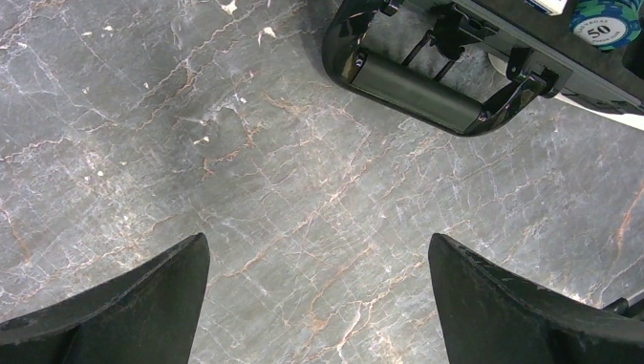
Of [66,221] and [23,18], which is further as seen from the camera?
[66,221]

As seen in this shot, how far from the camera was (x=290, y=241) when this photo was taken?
27.5 cm

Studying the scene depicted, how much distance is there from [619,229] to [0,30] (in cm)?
47.8

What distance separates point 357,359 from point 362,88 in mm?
203

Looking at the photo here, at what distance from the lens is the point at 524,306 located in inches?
3.21

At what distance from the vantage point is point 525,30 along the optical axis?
0.768ft

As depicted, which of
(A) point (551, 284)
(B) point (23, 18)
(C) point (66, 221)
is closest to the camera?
(B) point (23, 18)

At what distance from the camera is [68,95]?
0.217 meters

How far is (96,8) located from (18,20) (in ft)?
0.118

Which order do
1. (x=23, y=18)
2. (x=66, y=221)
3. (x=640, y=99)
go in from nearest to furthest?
(x=23, y=18) < (x=66, y=221) < (x=640, y=99)

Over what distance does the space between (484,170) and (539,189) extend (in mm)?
59

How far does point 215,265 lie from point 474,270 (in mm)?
192

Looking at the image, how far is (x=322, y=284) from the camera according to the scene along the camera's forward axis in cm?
28.9

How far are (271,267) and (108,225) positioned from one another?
0.102 meters

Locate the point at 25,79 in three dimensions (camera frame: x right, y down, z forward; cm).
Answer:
(-15.1, -5.2, 21.0)

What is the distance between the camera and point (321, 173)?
27.1 cm

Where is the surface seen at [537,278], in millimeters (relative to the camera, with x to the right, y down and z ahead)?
(187, 84, 355)

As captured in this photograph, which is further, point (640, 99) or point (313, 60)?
point (640, 99)

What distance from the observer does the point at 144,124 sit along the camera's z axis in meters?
0.232

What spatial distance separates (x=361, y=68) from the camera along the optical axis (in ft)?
0.786

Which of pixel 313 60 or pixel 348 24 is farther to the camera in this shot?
pixel 313 60

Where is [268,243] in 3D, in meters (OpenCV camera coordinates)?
(-0.035, 0.040, 0.270)

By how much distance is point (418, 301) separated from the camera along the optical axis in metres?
0.319
